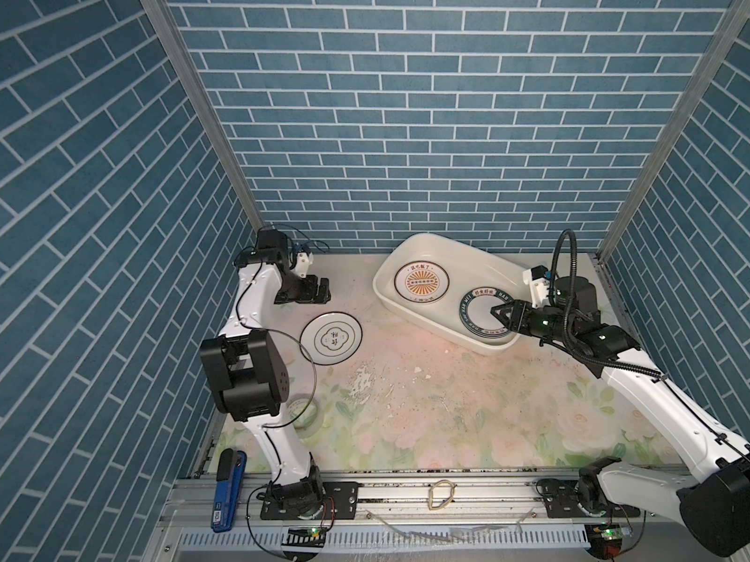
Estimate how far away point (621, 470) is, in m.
0.627
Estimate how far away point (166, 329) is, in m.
0.748
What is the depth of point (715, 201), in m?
0.790
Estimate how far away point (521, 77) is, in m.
0.824
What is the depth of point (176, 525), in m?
0.727
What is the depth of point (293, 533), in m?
0.734
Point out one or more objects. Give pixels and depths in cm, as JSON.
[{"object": "orange sunburst plate", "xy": [418, 282], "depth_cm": 113.7}, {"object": "aluminium base rail", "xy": [187, 504], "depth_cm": 75.8}, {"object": "beige rubber band loop", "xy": [431, 506], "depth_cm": 73.8}]
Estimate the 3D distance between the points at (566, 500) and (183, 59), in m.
1.291
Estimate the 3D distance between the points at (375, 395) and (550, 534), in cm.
49.3
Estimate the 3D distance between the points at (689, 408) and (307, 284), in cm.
75.3
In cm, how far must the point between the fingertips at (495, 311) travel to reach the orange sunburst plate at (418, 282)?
40.4
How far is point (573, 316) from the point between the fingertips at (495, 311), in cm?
21.9
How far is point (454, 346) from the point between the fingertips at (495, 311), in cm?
25.5
